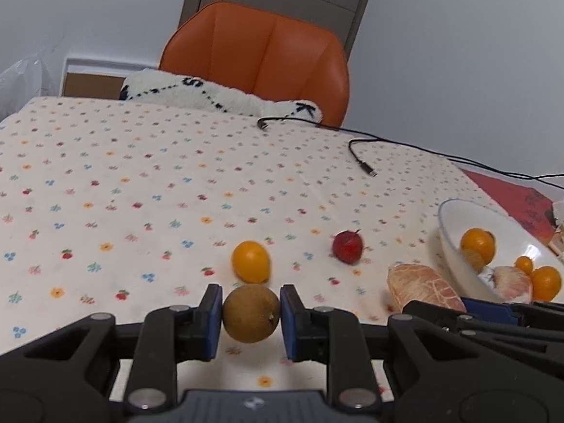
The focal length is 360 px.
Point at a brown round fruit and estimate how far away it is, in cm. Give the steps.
Pixel: (252, 307)
Edge pixels: (251, 284), (251, 343)
Size in pixels = 343 - 284 = 59 px
Physical size ~ 2.4 cm
Depth = focal length * physical size / size in pixels = 360 * 2.4 / 59 = 14.6 cm
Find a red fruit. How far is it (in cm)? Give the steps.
Pixel: (348, 244)
Edge pixels: (345, 262), (349, 230)
Size in pixels = sqrt((349 - 345)**2 + (262 - 230)**2) = 32 px
Physical size ~ 2.4 cm
Depth = focal length * physical size / size in pixels = 360 * 2.4 / 32 = 27.0 cm
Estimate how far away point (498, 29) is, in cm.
91.2
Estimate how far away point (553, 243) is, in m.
0.441
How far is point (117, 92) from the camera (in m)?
1.457
